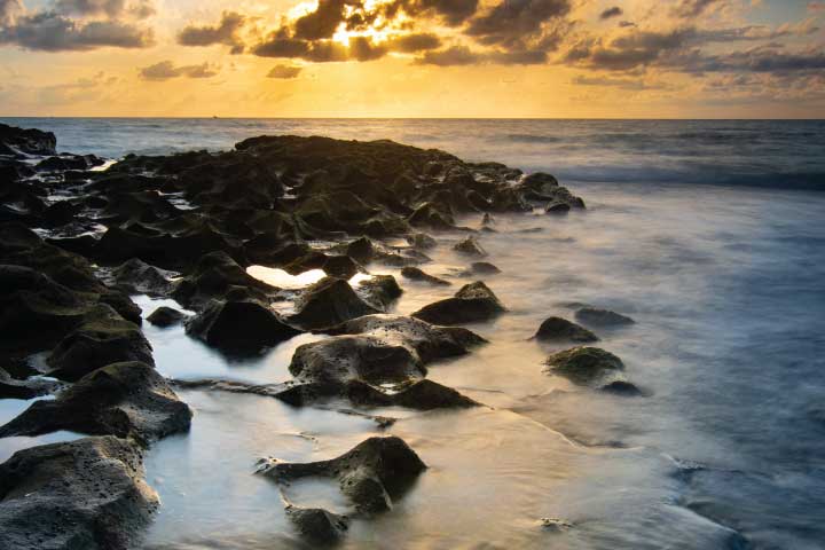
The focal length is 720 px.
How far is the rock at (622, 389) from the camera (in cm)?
427.7
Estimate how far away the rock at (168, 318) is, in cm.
494.5
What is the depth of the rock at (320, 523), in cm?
256.6
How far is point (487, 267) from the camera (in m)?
7.719
